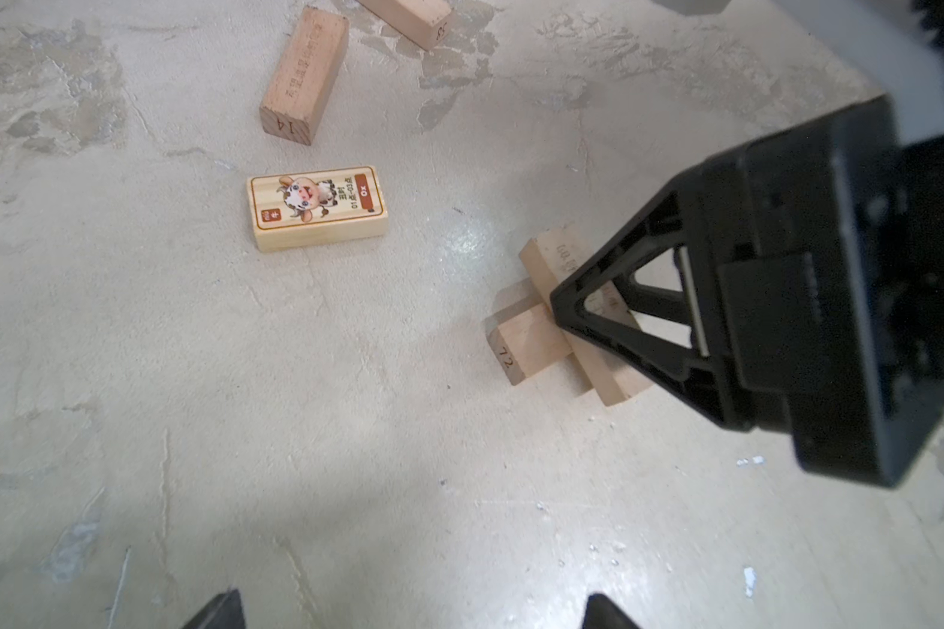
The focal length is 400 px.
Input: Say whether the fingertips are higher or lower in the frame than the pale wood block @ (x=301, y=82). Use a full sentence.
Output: In the frame, the fingertips appear lower than the pale wood block @ (x=301, y=82).
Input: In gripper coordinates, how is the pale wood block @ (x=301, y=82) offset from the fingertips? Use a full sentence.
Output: The displacement from the fingertips to the pale wood block @ (x=301, y=82) in the end-effector frame is 2.1 inches left, 4.2 inches up and 7.0 inches forward.
